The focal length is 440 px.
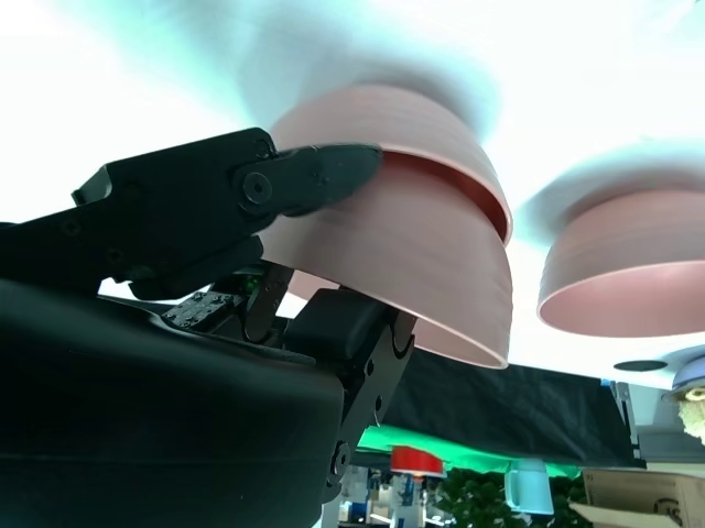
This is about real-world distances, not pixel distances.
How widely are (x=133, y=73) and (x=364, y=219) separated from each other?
6.13 inches

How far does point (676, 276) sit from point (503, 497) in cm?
362.3

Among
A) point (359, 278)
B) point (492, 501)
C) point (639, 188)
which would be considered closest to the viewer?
point (359, 278)

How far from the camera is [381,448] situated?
2.572 ft

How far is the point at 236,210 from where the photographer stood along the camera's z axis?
3.59 inches

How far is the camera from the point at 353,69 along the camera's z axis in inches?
7.58

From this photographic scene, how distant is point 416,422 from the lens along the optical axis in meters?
0.716

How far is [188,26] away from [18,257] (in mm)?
149

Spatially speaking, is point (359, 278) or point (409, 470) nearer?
point (359, 278)

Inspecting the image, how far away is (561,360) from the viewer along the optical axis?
1.792 feet

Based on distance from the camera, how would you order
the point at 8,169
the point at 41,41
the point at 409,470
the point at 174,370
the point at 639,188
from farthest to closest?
the point at 409,470 → the point at 8,169 → the point at 639,188 → the point at 41,41 → the point at 174,370

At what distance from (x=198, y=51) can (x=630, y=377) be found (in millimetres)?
654

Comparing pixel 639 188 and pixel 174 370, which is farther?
pixel 639 188

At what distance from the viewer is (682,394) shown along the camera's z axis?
1.696 feet

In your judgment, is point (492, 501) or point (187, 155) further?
point (492, 501)

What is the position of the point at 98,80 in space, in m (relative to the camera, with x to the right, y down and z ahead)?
(-0.127, -0.092, 0.212)

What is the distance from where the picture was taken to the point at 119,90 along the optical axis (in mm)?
217

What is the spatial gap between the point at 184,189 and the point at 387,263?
0.059 meters

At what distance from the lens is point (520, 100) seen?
0.658 ft

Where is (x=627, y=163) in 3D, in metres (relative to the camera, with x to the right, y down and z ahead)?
(0.145, -0.056, 0.229)

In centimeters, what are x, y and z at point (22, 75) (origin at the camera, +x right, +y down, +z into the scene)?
(-16.6, -9.6, 21.4)

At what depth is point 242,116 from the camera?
0.222 meters
